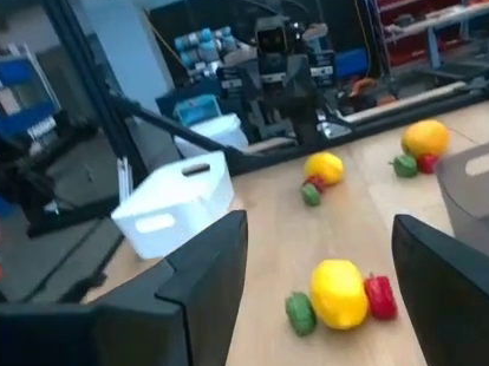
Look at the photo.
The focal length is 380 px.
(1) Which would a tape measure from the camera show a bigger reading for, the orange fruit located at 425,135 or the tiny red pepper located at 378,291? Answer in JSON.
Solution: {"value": "the orange fruit"}
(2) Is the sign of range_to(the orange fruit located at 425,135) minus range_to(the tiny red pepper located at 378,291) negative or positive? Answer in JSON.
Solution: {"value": "positive"}
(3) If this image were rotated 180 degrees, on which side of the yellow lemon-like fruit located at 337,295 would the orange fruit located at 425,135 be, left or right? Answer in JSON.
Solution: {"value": "left"}
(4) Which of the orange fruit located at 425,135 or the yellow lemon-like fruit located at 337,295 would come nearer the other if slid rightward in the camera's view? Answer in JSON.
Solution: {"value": "the yellow lemon-like fruit"}
